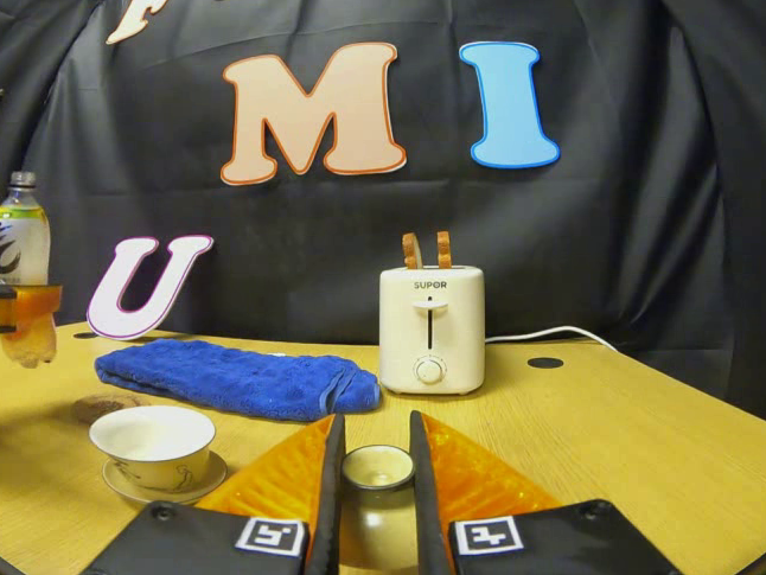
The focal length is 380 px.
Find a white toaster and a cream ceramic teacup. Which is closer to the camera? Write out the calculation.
White toaster: pixel (432, 318), depth ~ 42.5 cm
Cream ceramic teacup: pixel (152, 439), depth ~ 20.9 cm
Compare the depths: 20.9 < 42.5
Closer: cream ceramic teacup
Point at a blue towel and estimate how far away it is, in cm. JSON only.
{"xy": [205, 374], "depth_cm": 41.6}
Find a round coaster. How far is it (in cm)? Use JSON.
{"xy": [121, 484], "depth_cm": 16.7}
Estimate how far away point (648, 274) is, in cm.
59.0
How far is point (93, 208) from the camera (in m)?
0.836
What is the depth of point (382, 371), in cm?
46.6
